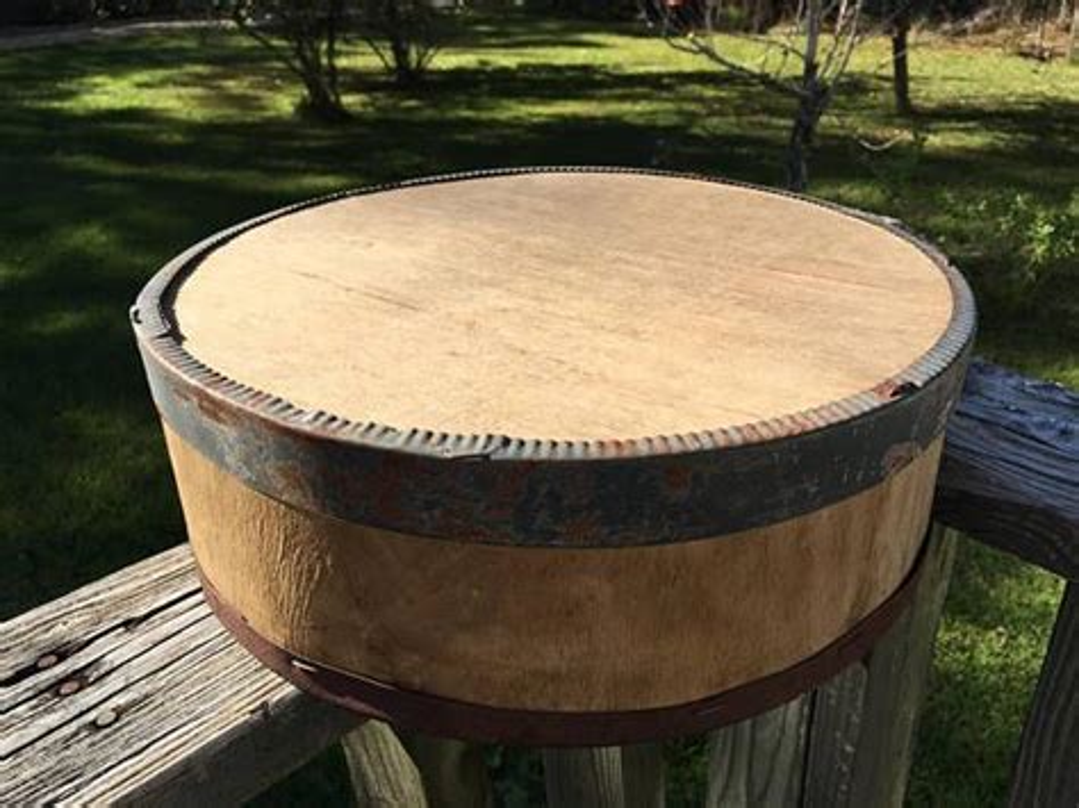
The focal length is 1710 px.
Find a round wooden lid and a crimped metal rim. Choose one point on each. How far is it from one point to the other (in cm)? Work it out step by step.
Round wooden lid: pixel (556, 353), depth ≈ 87.1 cm
Crimped metal rim: pixel (533, 447), depth ≈ 76.3 cm
Offset across the image ≈ 4.6 cm
Depth offset = 87.1 - 76.3 = 10.8 cm
Straight-line distance = √(offset across the image² + depth offset²) = √(4.6² + 10.8²) = 11.7 cm
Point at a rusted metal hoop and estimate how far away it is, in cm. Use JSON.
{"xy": [549, 467], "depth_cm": 75.6}
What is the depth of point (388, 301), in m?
0.939
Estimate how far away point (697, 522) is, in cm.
77.3
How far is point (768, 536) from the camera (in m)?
0.792
